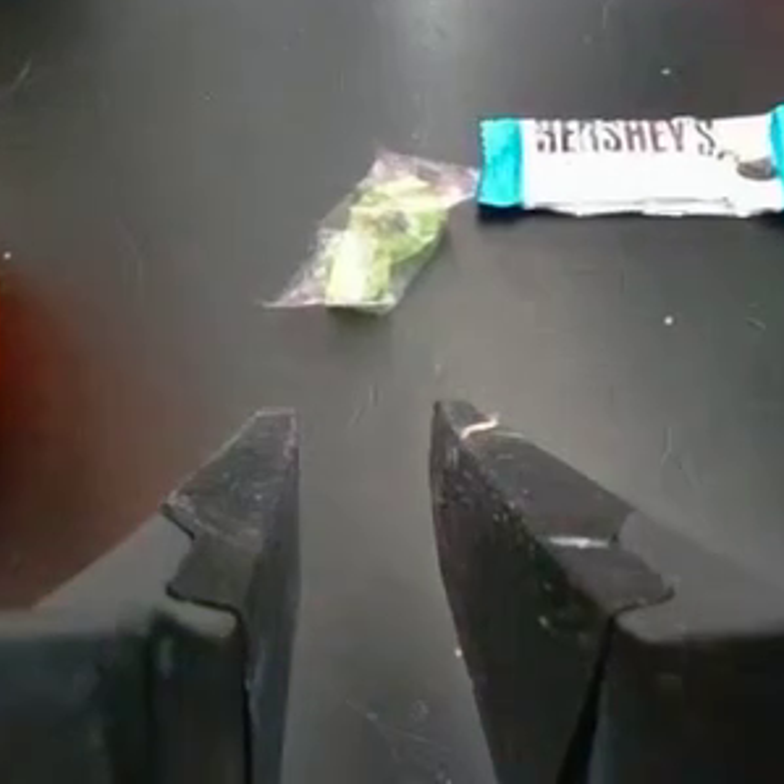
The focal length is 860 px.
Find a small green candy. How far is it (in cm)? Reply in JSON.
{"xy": [368, 263], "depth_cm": 23.9}
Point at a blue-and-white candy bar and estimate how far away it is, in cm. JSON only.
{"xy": [648, 163], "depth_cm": 24.4}
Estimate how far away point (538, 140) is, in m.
0.253
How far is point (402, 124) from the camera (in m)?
0.270
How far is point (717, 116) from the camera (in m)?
0.257
